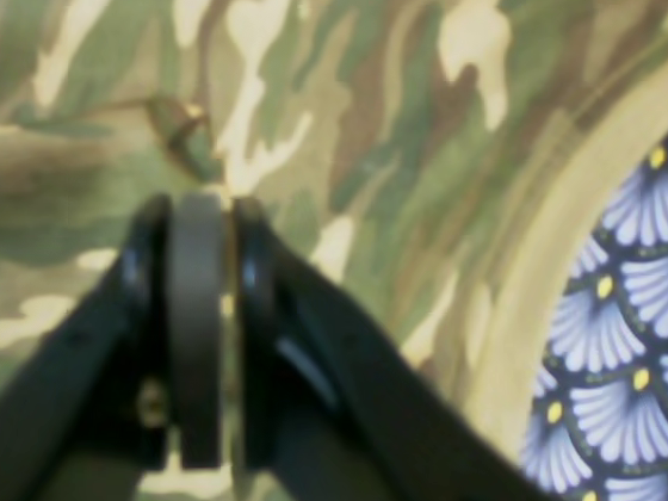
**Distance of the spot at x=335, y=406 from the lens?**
It's roughly 3 in from the lens.

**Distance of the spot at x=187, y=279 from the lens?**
It's roughly 4 in from the lens.

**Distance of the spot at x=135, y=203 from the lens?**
It's roughly 7 in from the lens.

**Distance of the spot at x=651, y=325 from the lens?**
It's roughly 8 in from the lens.

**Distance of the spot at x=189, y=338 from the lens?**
It's roughly 3 in from the lens.

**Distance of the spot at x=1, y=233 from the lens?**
It's roughly 7 in from the lens.

